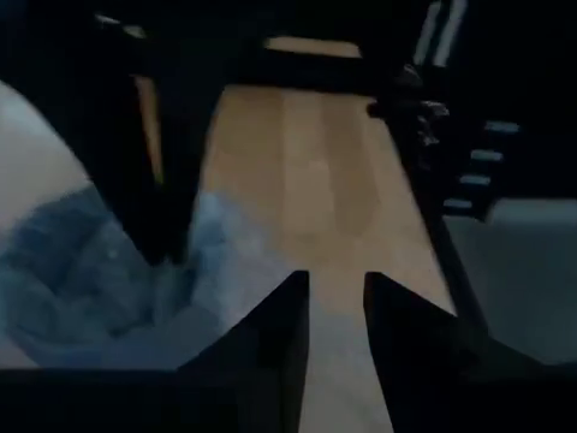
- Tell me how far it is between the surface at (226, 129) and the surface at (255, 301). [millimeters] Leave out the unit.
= 216
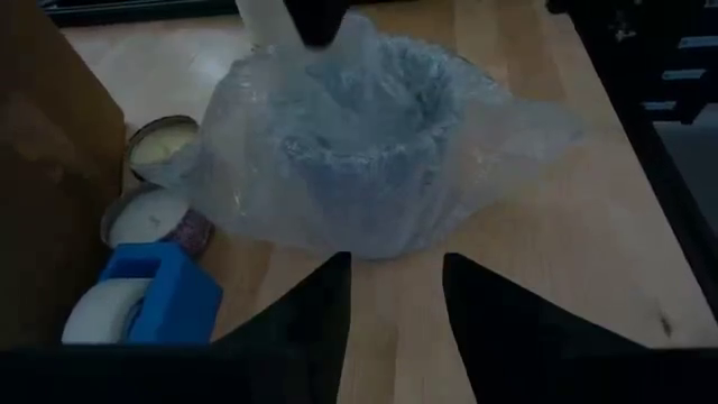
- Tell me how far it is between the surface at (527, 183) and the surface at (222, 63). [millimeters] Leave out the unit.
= 347
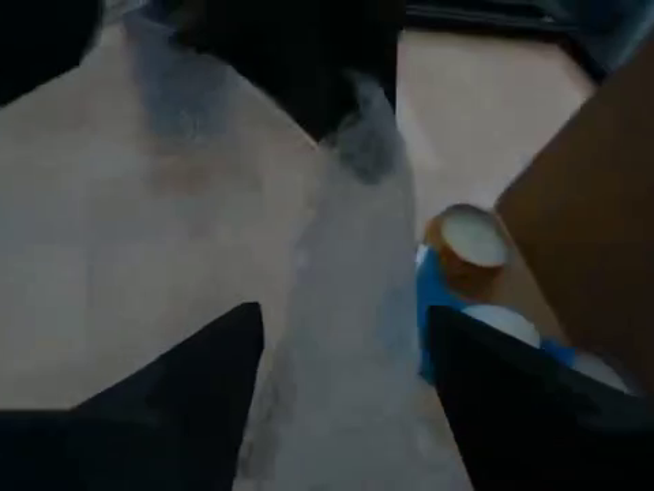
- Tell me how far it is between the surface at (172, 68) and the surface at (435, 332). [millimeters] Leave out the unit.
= 280
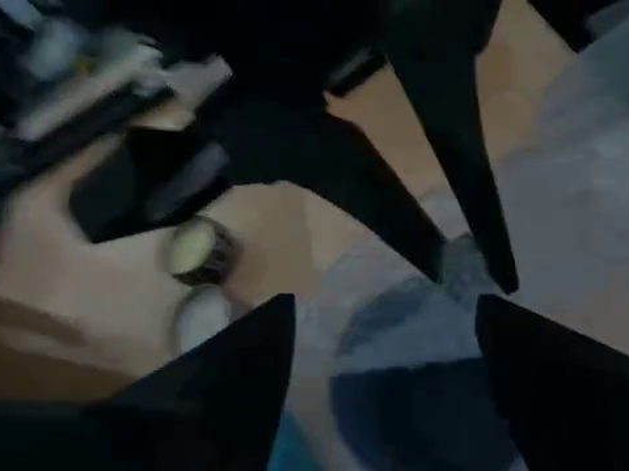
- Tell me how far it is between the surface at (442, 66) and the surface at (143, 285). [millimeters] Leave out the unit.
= 386
